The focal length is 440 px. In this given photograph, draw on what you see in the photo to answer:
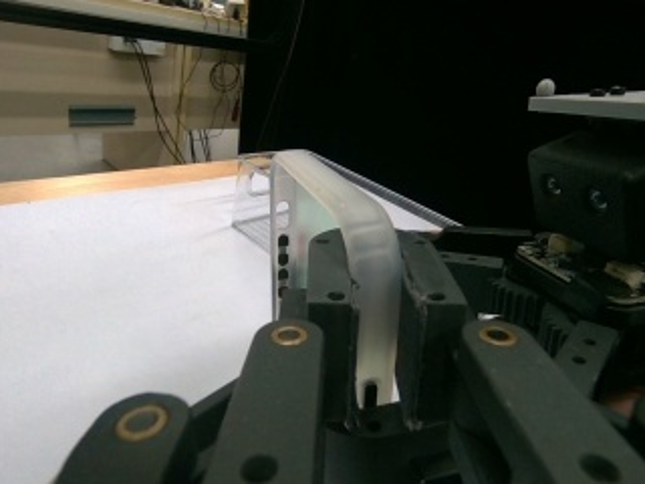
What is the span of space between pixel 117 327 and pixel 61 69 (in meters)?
1.31

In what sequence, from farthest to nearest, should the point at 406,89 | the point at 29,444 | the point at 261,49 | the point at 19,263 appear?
1. the point at 261,49
2. the point at 406,89
3. the point at 19,263
4. the point at 29,444

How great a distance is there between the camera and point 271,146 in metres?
1.55

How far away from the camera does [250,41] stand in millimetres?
1349

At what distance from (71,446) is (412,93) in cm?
123.1

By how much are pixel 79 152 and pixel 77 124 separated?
0.80 metres

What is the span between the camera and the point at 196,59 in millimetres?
1569

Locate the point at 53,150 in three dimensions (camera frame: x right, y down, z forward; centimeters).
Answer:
(-126.8, -43.2, 205.0)

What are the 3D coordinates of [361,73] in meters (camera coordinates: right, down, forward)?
(0.122, -0.523, 1.357)

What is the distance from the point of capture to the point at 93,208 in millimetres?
419

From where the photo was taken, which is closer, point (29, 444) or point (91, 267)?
point (29, 444)

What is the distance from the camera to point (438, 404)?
3.00 inches

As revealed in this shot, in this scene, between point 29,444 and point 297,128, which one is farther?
point 297,128

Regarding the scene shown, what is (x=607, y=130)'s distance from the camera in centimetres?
15.2

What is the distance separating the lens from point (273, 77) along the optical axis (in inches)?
57.04

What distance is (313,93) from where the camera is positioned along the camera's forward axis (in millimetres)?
1463

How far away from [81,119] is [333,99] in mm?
814

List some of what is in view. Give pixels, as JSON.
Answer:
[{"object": "case", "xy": [337, 216]}]
